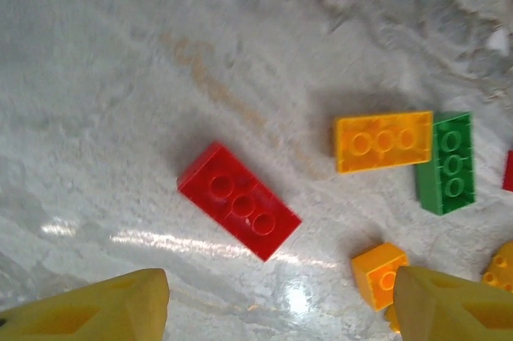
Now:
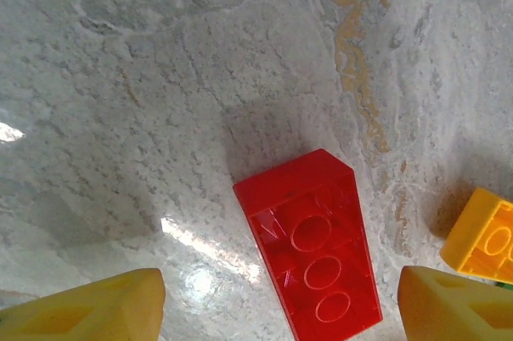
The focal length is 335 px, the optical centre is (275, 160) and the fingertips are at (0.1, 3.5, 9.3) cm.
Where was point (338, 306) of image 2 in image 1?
[268, 223]
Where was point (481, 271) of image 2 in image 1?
[360, 166]
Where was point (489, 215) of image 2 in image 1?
[338, 132]
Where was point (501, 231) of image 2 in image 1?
[359, 137]
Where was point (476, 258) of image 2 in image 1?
[351, 160]
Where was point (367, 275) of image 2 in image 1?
[272, 197]
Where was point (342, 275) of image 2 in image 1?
[257, 202]
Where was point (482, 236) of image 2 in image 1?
[344, 145]
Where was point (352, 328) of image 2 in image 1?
[284, 233]
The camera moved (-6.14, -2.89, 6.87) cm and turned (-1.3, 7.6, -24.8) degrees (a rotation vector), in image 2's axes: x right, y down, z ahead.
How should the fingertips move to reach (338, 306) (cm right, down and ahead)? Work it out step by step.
Same point in image 1: (268, 223)
Lens distortion: small
Without the rotation = (268, 223) rotated by (1.3, -7.6, 24.8) degrees = (200, 198)
Shift in x = 200 - 338 = -138 px
Pixels from centre = 200 - 275 = -75 px
Depth = (focal length * move right - pixels from centre * move ahead) / shift = (335 * (-6.14) - (-75) * 6.87) / (-138) = (-2056.9 - (-515.25)) / (-138) = -1541.65 / (-138) = 11.2 cm
Right of the camera = (x - centre x) * depth / focal length = (338 - 275) * 11.2 / 335 = 2.1 cm
Down from the camera = (y - centre y) * depth / focal length = (306 - 160) * 11.2 / 335 = 4.9 cm
Offset = (right, down, depth) - fingertips = (2.1, 4.9, 11.2) - (0.1, 3.5, 9.3) = (2.0, 1.4, 1.9) cm
Would the fingertips close on that exact spot? no
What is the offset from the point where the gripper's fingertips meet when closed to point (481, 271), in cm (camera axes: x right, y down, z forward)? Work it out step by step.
Same point in image 1: (360, 166)
Lens distortion: small
Without the rotation = (360, 166) rotated by (1.3, -7.6, 24.8) degrees = (307, 183)
Shift in x = 307 - 481 = -174 px
Pixels from centre = 307 - 275 = 32 px
Depth = (focal length * move right - pixels from centre * move ahead) / shift = (335 * (-6.14) - 32 * 6.87) / (-174) = (-2056.9 - 219.84) / (-174) = -2276.74 / (-174) = 13.1 cm
Right of the camera: about 8.2 cm
Down from the camera: about 4.4 cm
Offset = (right, down, depth) - fingertips = (8.2, 4.4, 13.1) - (0.1, 3.5, 9.3) = (8.1, 0.9, 3.8) cm
Would the fingertips close on that exact spot? no
